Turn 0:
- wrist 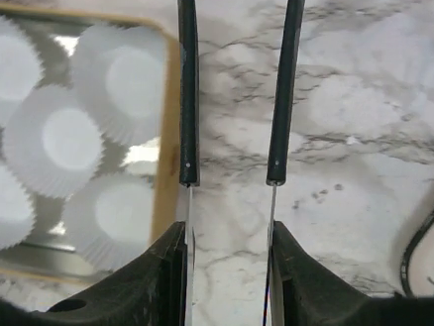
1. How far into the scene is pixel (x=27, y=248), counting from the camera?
~0.317 m.
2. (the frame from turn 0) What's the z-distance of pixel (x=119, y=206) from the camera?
~0.313 m.
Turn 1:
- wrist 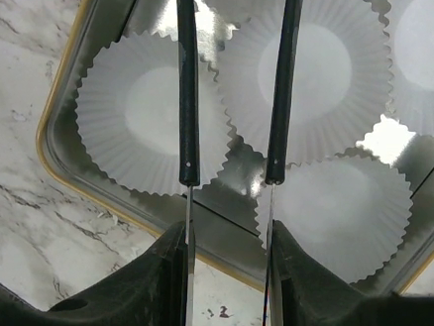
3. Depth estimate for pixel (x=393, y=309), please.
~0.031 m.
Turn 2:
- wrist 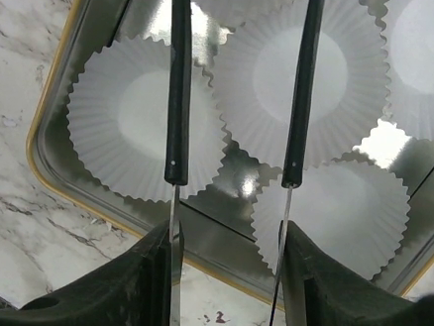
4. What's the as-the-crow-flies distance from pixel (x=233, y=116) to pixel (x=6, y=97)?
~0.134 m.
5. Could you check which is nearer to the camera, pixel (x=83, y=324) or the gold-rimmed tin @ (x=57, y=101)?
Pixel (x=83, y=324).
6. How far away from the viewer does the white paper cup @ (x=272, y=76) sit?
~0.199 m.
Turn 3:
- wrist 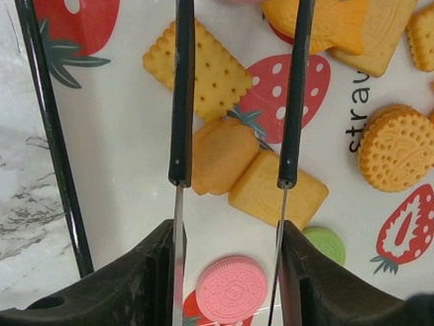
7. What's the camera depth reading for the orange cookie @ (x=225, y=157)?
~0.194 m.
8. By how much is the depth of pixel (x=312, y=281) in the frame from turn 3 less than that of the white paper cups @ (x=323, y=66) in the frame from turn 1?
0.113 m.
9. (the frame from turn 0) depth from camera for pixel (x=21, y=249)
~0.315 m.
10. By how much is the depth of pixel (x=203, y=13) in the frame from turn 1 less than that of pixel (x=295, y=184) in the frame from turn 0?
0.103 m.
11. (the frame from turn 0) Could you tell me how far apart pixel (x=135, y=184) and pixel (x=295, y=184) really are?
~0.120 m.
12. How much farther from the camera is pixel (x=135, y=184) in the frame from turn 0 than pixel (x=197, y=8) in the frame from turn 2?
0.101 m.
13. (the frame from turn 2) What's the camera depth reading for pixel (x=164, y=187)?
~0.204 m.
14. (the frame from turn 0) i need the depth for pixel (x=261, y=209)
~0.306 m.
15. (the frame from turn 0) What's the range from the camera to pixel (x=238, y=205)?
~0.309 m.
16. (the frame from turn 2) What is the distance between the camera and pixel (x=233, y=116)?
~0.189 m.
